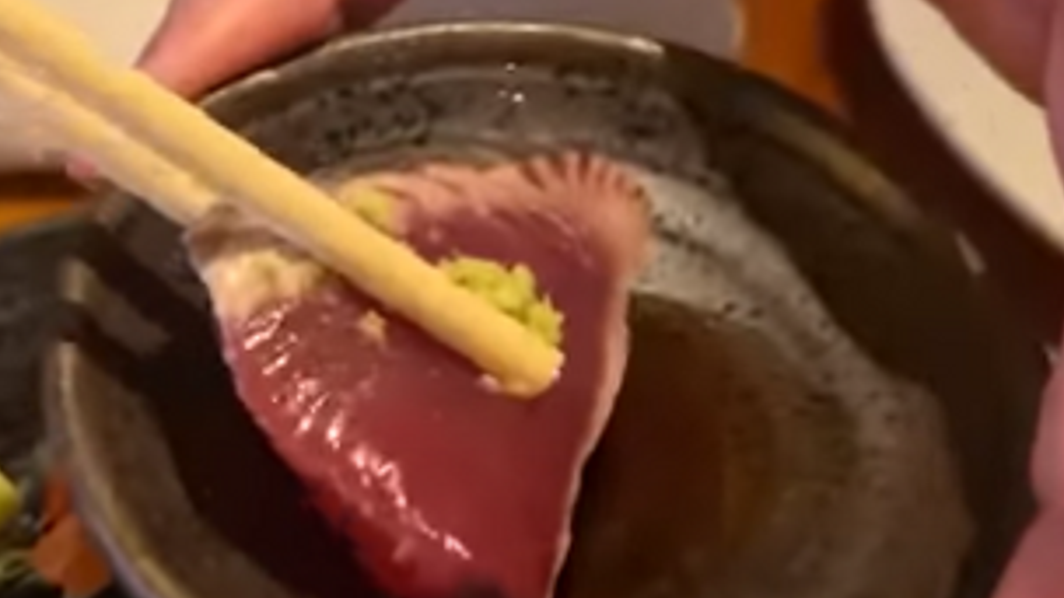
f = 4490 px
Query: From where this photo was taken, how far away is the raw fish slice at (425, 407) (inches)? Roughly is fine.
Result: Roughly 18 inches.
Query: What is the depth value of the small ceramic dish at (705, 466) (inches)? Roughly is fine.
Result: Roughly 19 inches.
